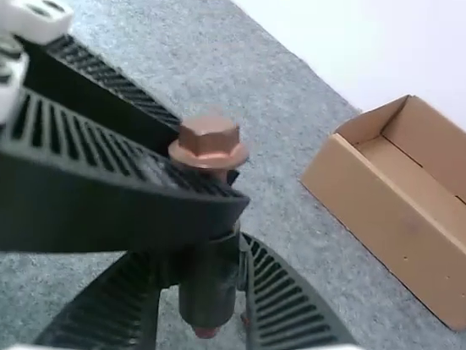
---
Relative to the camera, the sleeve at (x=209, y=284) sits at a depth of 4.4 inches.
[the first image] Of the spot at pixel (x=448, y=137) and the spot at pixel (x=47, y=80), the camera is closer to the spot at pixel (x=47, y=80).
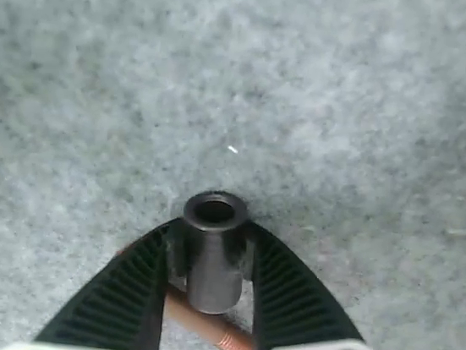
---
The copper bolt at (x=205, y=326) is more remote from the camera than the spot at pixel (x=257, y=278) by 1.3 inches.
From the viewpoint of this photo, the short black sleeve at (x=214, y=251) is 4.2 inches away.
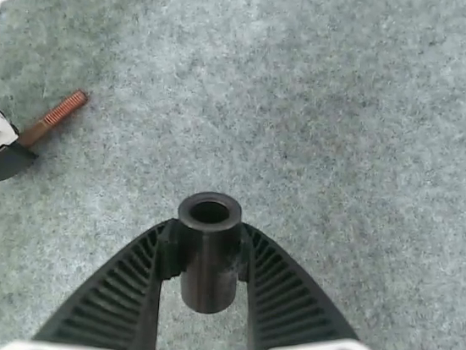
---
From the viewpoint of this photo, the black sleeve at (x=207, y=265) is 4.6 inches away.
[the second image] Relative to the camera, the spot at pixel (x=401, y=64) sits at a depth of 3.5 inches.
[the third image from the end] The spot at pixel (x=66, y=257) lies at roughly 10.2 inches from the camera.
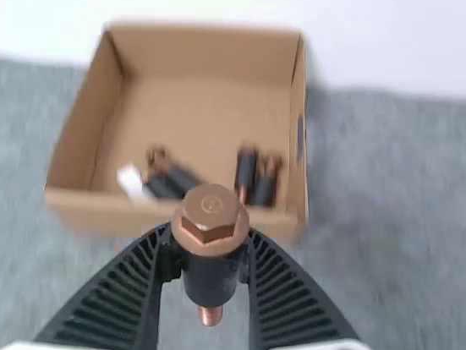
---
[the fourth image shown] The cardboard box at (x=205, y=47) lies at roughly 15.2 inches from the camera.
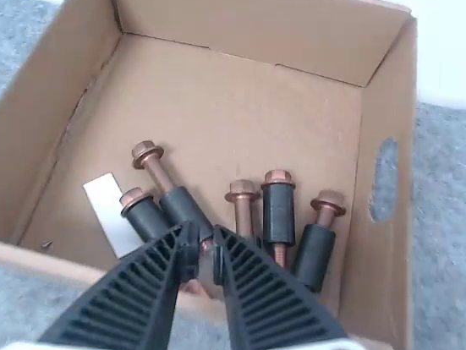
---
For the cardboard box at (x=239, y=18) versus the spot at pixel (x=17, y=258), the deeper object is the cardboard box at (x=239, y=18).
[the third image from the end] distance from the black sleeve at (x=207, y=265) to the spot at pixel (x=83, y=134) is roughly 6.4 inches
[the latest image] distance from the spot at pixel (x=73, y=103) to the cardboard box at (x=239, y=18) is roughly 4.8 inches
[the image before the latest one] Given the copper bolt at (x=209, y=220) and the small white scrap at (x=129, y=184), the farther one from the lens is the small white scrap.
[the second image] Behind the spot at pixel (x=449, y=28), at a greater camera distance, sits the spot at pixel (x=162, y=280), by 0.8 inches.
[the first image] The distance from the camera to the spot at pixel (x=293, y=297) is 3.6 inches.
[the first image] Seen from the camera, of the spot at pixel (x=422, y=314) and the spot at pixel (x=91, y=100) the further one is the spot at pixel (x=422, y=314).
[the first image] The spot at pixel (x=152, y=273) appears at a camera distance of 3.9 inches.
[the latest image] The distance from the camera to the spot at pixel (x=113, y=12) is 10.0 inches.
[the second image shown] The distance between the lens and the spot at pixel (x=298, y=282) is 3.8 inches.
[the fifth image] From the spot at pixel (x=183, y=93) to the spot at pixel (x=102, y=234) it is 4.4 inches.
